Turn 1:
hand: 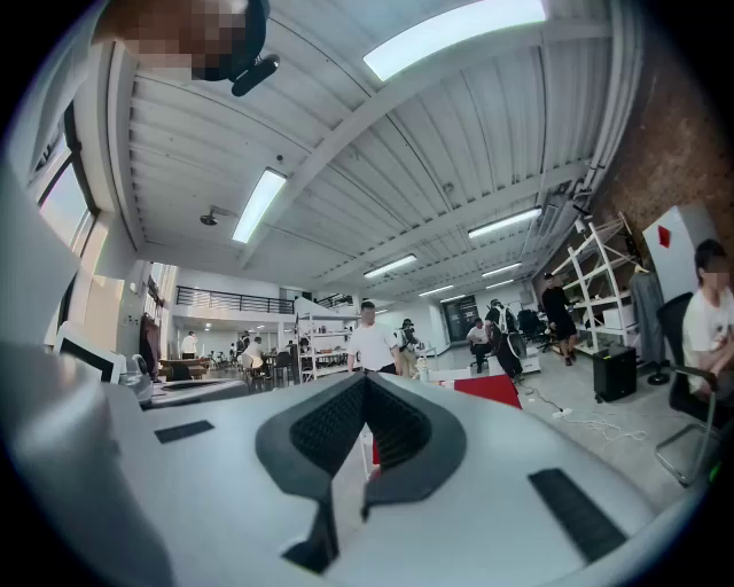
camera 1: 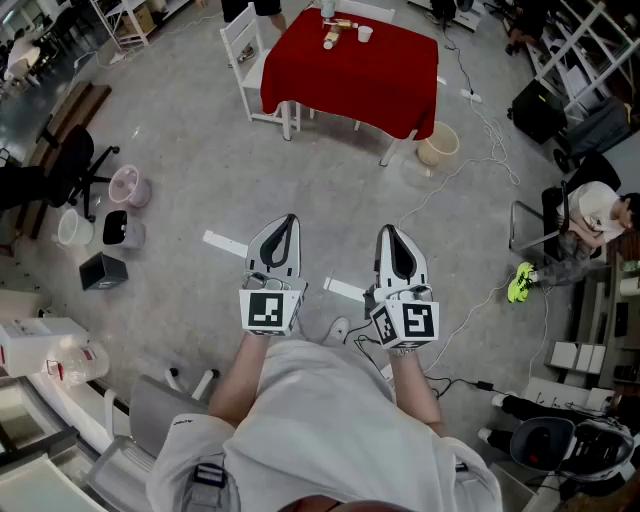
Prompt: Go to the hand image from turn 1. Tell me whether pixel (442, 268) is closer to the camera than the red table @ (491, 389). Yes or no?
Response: No

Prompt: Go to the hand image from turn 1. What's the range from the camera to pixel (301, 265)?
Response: Approx. 3.54 metres

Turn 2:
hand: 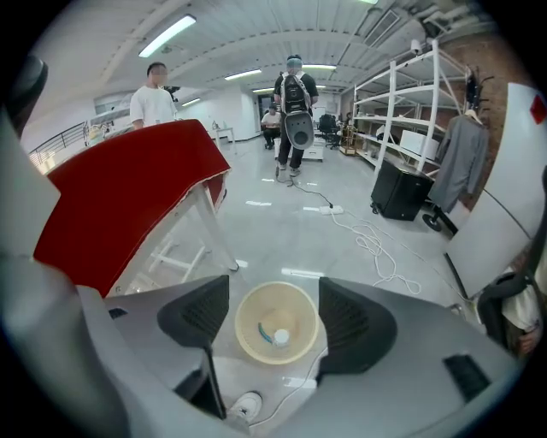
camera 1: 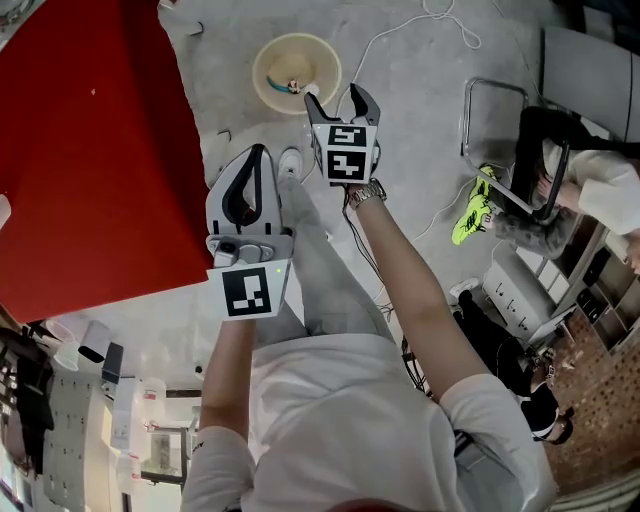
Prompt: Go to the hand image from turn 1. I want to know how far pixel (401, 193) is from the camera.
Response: Approx. 2.00 metres

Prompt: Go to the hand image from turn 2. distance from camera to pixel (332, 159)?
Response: Approx. 2.58 metres

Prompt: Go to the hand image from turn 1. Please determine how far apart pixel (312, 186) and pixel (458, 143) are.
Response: Approx. 1.62 metres

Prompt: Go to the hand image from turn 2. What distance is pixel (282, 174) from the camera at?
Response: Approx. 1.96 metres

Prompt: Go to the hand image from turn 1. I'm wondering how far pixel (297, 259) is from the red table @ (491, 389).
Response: Approx. 3.49 metres

